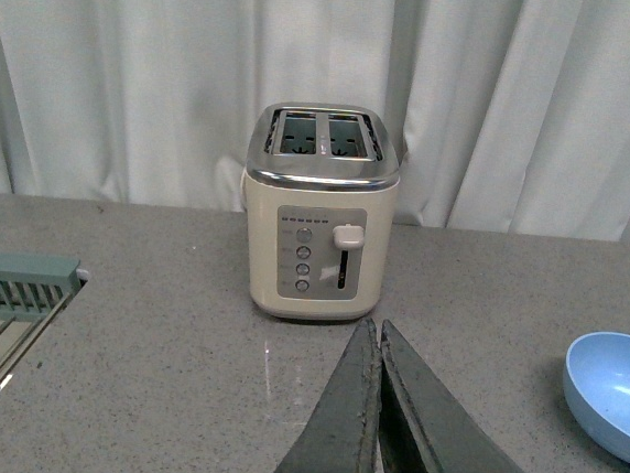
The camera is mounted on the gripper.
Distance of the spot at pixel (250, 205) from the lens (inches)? roughly 17.2 in
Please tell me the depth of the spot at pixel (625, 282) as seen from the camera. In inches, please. roughly 23.9 in
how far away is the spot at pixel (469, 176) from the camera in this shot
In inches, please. roughly 25.5 in
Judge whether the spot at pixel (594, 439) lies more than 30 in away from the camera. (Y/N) N
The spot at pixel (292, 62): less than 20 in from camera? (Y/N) N
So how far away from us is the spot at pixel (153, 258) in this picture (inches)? roughly 23.7 in
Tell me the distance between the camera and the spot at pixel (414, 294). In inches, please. roughly 22.0 in
